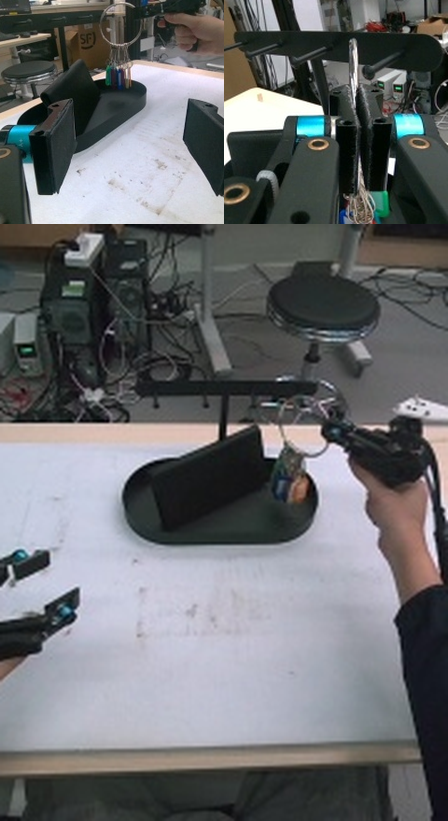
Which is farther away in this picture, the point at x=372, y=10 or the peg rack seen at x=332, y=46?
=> I think the point at x=372, y=10.
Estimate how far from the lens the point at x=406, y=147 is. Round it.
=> Somewhere near 7 centimetres.
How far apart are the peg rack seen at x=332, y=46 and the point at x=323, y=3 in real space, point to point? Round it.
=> The distance is about 297 centimetres.
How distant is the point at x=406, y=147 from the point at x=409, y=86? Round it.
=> The distance is about 158 centimetres.
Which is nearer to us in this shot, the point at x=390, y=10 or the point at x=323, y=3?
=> Closer: the point at x=323, y=3
